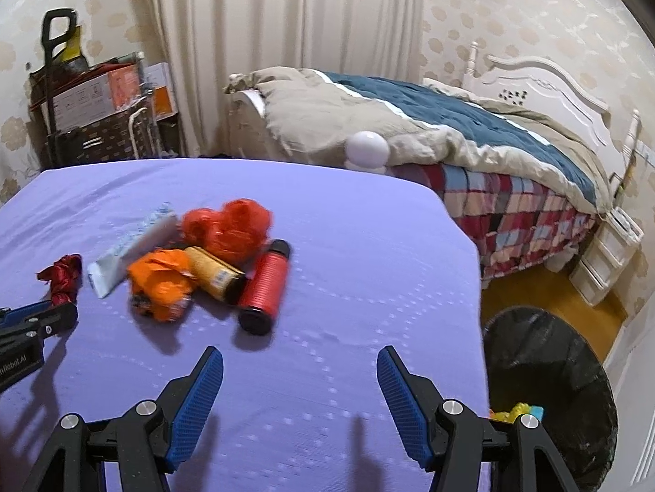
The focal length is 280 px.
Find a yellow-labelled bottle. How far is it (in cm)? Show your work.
Location: (212, 270)
Edge pixels: (203, 290), (220, 260)
Span in pixels = √((220 − 203)² + (290 − 260)²) = 34 px
True span ≈ 2.2 cm
Distance = focal length × true span / span in pixels = 280 × 2.2 / 34 = 18.1 cm
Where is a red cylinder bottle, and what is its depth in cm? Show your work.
Location: (264, 282)
Edge pixels: (246, 285), (283, 299)
Span in pixels = √((283 − 246)² + (299 − 285)²) = 40 px
True span ≈ 2.3 cm
Distance = focal length × true span / span in pixels = 280 × 2.3 / 40 = 16.1 cm
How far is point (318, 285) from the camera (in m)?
0.194
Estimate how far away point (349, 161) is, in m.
0.356
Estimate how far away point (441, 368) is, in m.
0.147
